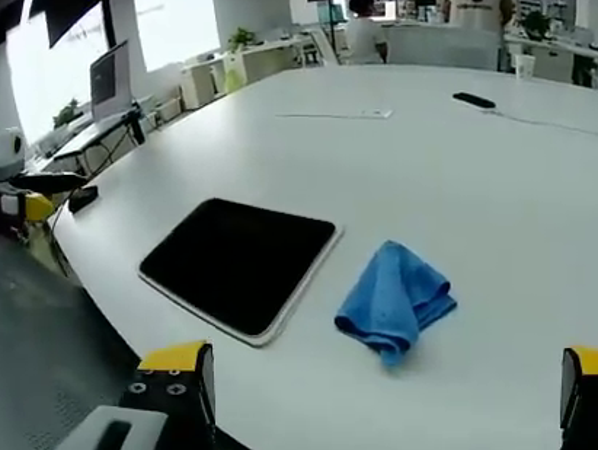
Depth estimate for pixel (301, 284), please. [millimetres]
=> Estimated at 284 mm.
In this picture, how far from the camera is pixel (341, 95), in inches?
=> Approximately 31 in.
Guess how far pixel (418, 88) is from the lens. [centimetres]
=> 75 cm.
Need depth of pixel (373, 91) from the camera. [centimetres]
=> 78 cm, roughly.
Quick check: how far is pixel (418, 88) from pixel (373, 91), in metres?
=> Around 0.13 m, point to point.
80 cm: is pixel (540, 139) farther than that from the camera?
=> no
